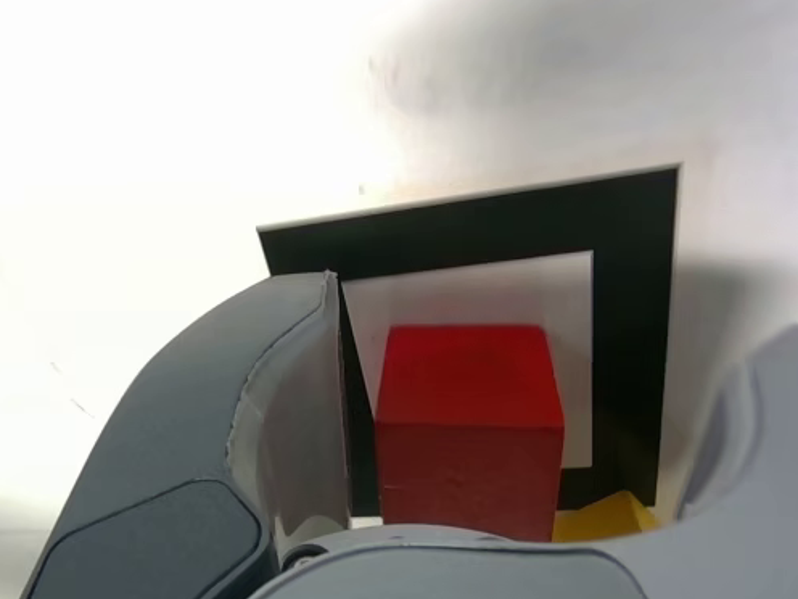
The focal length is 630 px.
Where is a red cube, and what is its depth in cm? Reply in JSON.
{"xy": [470, 425], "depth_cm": 13.3}
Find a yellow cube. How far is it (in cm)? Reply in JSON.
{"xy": [600, 516], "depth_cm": 19.0}
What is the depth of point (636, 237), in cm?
14.5
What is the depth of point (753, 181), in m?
0.13
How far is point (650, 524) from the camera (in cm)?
18.6
